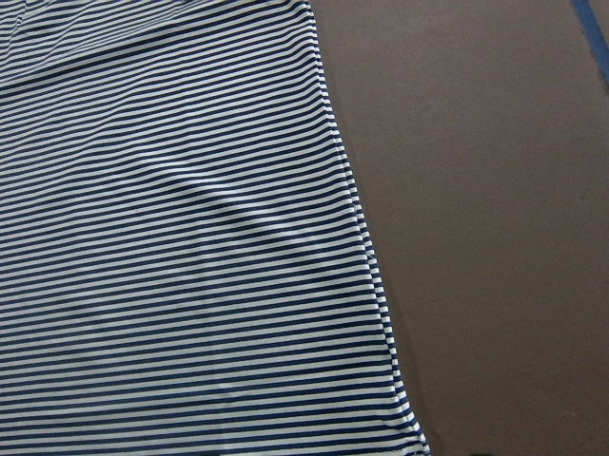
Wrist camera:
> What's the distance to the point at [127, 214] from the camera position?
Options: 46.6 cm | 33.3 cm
33.3 cm
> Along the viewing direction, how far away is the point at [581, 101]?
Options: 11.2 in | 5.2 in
11.2 in
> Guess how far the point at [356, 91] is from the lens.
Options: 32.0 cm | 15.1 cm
32.0 cm
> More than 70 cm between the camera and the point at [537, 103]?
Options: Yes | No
No
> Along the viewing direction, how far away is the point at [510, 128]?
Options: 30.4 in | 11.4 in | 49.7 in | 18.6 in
11.4 in
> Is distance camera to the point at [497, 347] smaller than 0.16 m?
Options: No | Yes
No
